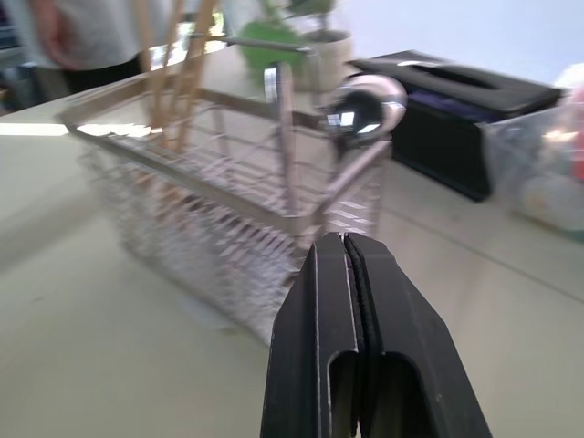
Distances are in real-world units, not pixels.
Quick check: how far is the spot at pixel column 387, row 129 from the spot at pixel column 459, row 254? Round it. 0.17 metres
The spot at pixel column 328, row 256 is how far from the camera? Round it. 0.08 metres
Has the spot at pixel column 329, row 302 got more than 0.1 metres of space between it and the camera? no
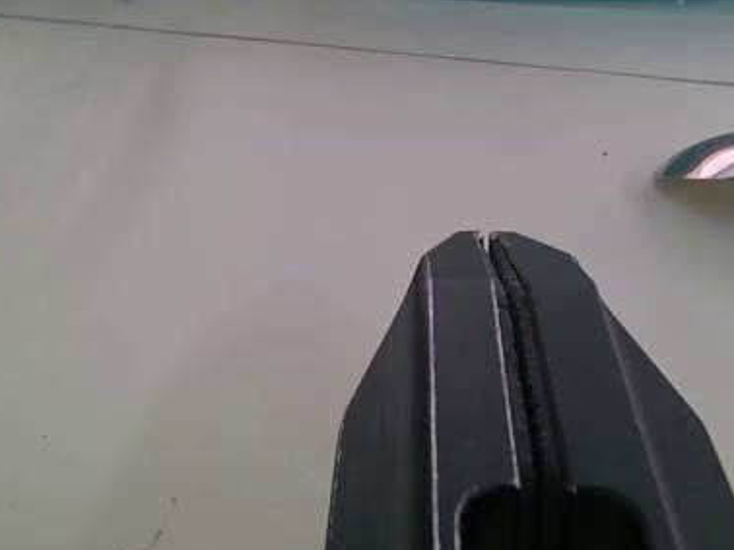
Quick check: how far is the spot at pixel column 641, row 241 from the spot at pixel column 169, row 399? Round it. 0.10 metres
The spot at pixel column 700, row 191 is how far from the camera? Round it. 0.18 metres
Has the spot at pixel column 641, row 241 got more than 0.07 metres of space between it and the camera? yes
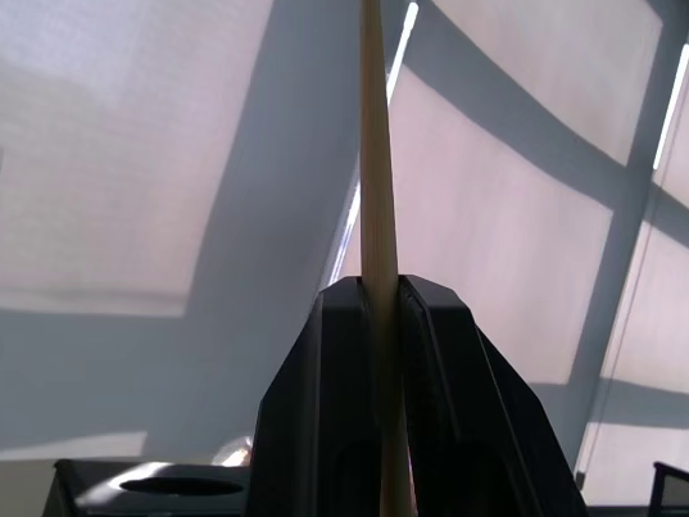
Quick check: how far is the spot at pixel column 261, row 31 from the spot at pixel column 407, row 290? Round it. 0.96 metres
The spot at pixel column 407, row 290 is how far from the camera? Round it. 0.09 metres
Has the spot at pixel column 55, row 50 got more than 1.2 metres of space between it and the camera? no
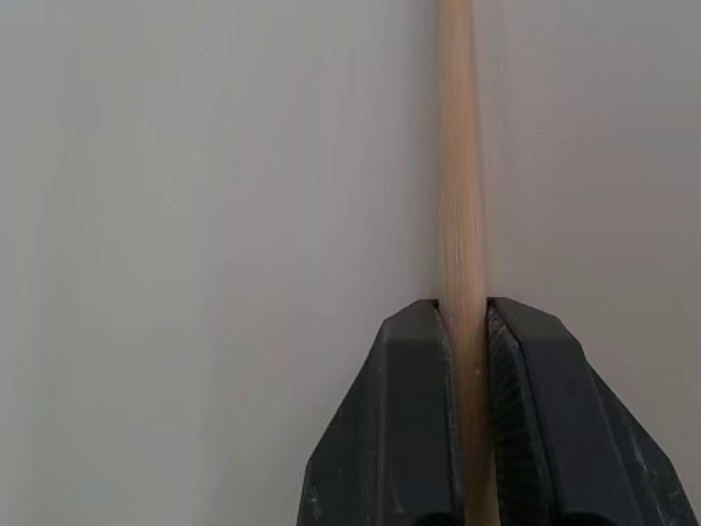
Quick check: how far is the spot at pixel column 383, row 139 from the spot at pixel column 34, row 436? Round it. 0.08 metres
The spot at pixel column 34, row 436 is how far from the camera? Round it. 0.11 metres
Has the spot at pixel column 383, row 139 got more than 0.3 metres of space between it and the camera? no
